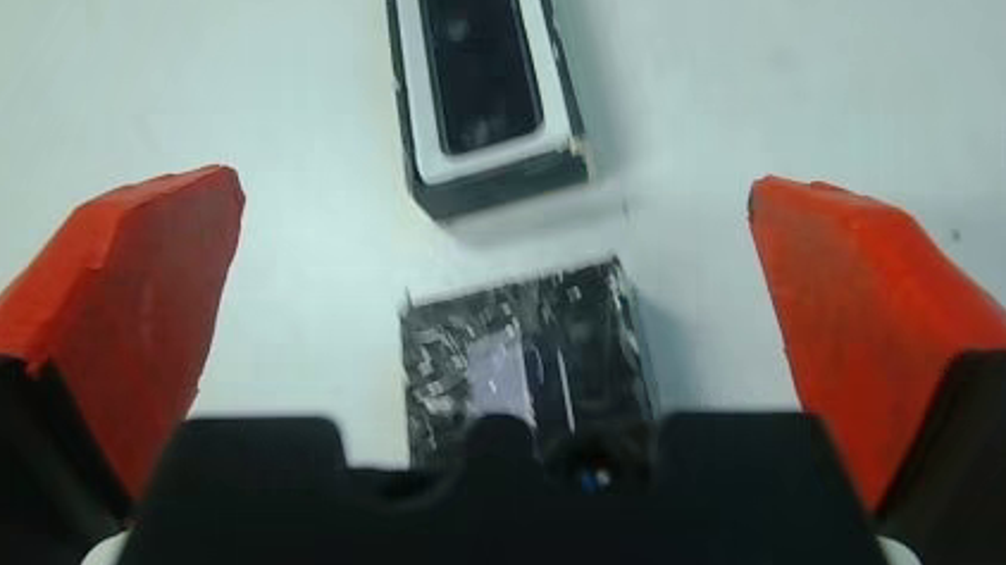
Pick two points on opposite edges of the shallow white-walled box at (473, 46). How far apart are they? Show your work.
Real size ~ 5.1 cm
Edge pixels: (395, 65), (553, 27)
Apparent size = sqrt((553 - 395)**2 + (65 - 27)**2) = 163 px
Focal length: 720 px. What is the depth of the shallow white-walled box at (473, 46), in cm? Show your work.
Depth = focal length * real size / apparent size = 720 * 5.1 / 163 = 22.5 cm
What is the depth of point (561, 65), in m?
0.207
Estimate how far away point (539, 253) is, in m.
0.216
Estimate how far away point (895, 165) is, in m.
0.189
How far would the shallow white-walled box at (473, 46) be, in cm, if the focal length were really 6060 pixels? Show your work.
Depth = focal length * real size / apparent size = 6060 * 5.1 / 163 = 189.6 cm
